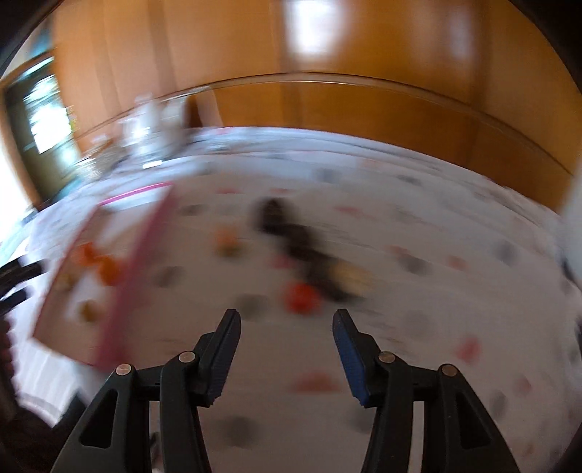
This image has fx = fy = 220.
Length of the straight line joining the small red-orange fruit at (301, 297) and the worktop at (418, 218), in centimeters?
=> 22.0 cm.
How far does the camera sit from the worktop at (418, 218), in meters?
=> 0.281 m.
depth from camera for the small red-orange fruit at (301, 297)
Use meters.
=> 0.189 m.
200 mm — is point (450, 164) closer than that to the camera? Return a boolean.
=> False
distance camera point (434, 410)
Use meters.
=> 0.050 m.
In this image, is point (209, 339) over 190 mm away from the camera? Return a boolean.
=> False
